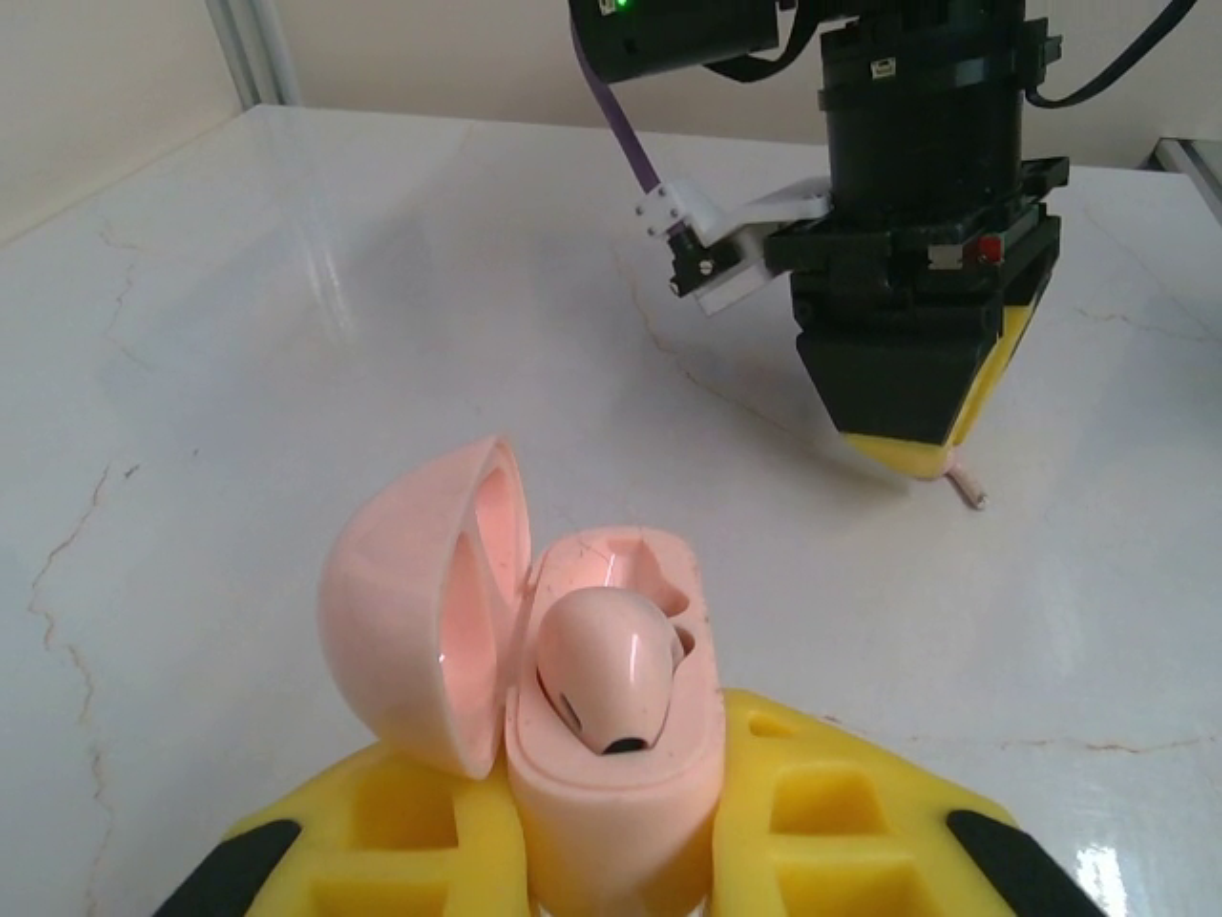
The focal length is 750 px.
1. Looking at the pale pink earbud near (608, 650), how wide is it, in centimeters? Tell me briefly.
The pale pink earbud near (608, 650) is roughly 1.3 centimeters across.
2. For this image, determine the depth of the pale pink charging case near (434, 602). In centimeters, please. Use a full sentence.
Measured from the camera, the pale pink charging case near (434, 602) is 6.1 centimeters away.
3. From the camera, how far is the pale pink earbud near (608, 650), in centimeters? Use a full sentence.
The range from the camera to the pale pink earbud near (608, 650) is 6.5 centimeters.
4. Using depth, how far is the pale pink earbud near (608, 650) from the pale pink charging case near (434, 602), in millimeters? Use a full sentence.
The actual distance between the pale pink earbud near (608, 650) and the pale pink charging case near (434, 602) is close to 16 millimeters.
